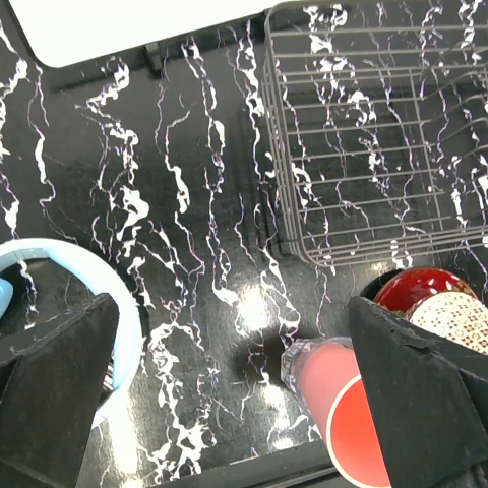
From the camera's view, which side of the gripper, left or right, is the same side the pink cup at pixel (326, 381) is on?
right
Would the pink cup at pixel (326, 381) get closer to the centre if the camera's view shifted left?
no
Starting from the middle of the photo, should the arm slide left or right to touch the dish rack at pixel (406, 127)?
right
